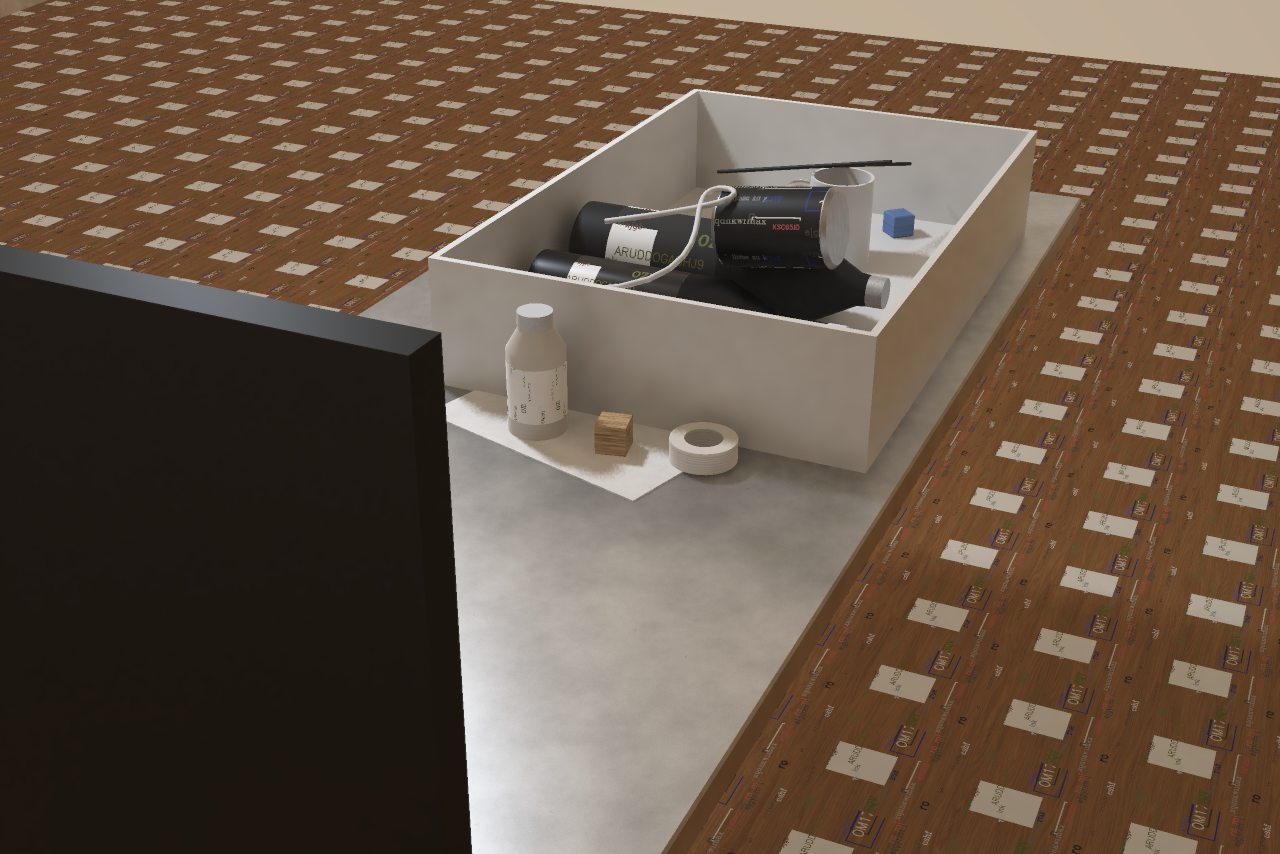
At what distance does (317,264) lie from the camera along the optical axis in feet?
12.502

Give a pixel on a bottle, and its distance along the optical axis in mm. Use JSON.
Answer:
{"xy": [536, 376], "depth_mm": 1280}

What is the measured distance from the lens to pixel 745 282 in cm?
148.3

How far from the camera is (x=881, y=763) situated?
2.159 metres

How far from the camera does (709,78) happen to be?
5.358 metres

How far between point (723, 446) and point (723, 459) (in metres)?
0.011

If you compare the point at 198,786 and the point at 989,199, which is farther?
the point at 989,199

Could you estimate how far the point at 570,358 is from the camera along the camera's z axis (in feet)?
4.382

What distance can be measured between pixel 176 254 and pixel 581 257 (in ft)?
8.684

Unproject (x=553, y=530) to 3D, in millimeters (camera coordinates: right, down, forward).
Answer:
(-65, 78, 1182)

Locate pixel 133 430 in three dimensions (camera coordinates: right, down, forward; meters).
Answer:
(-0.182, 0.001, 0.564)

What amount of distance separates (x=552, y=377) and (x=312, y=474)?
0.753 m

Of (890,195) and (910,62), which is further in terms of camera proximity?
(910,62)

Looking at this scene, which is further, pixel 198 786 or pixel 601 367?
pixel 601 367

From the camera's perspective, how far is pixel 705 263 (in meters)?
1.495

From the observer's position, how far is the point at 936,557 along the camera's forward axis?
8.638 ft

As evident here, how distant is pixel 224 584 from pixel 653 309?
73.8cm

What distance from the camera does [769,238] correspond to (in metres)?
1.403
